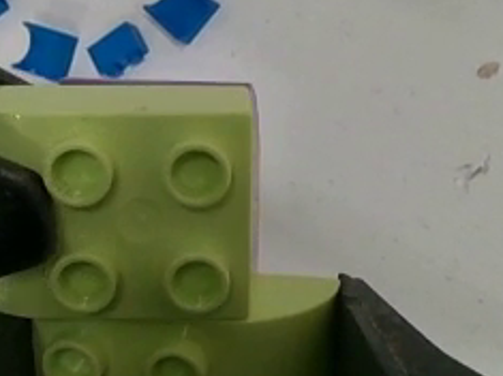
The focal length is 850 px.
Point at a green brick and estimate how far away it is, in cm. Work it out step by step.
Pixel: (144, 165)
Edge pixels: (100, 86), (100, 317)
Apparent span = 317 - 86 = 231 px
Real span ≈ 3.4 cm
Depth = focal length * real span / apparent span = 850 * 3.4 / 231 = 12.5 cm
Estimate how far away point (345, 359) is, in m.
0.133
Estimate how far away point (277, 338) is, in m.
0.128
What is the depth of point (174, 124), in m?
0.118
